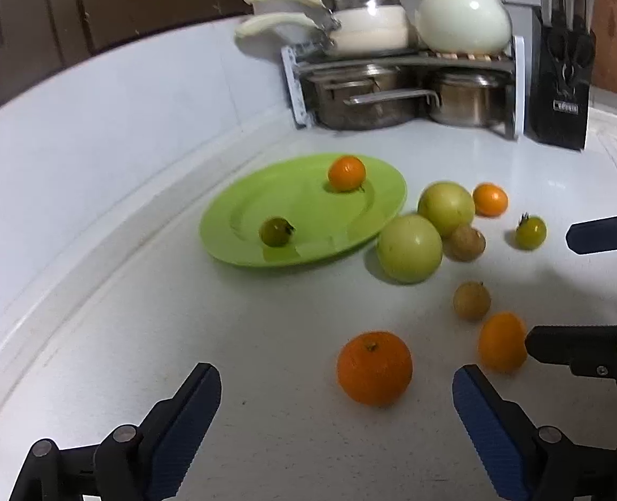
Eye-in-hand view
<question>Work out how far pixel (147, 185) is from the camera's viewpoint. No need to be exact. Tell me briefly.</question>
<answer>393 millimeters, roughly.</answer>
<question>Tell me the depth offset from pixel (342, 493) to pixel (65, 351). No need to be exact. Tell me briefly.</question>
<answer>129 millimeters more distance.</answer>
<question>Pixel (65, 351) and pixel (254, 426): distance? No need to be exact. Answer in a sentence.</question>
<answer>It's about 239 millimeters.</answer>
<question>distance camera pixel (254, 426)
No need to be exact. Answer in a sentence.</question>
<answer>The depth is 173 millimeters.</answer>
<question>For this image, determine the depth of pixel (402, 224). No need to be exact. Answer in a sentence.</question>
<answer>The depth is 227 millimeters.</answer>
